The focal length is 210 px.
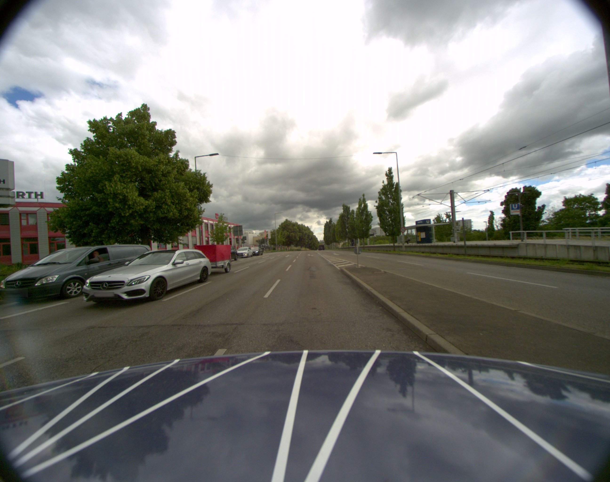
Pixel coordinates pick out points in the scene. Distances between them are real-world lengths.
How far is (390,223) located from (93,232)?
2617 cm

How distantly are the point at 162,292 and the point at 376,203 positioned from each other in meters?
26.7

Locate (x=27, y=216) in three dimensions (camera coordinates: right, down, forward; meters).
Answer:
(-33.31, -3.17, 25.61)

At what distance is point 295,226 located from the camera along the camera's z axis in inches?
2982

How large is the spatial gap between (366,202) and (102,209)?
3413 cm

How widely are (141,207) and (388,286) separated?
13.4 metres

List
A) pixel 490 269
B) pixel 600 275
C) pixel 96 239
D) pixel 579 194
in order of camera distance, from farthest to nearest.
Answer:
pixel 579 194
pixel 96 239
pixel 490 269
pixel 600 275

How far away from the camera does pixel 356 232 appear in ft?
124

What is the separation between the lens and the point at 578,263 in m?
12.2

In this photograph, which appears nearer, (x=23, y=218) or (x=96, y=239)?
(x=96, y=239)

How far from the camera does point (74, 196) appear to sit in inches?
595

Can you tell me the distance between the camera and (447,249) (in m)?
24.6

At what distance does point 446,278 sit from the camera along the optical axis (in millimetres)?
8933

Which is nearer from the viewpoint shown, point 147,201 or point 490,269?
point 490,269

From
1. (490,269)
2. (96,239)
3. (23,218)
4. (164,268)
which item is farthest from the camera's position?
(23,218)

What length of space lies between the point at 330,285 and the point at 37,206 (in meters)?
37.1

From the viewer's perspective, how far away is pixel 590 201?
173 feet

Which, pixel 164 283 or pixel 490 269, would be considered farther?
pixel 490 269

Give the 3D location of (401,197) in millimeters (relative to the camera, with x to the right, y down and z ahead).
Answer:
(11718, -5662, 26338)

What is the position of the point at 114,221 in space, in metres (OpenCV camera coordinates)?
(-11.28, -1.27, 12.58)

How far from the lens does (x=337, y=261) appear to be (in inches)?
699

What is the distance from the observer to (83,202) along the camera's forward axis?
14.2 m

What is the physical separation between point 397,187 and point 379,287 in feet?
74.6
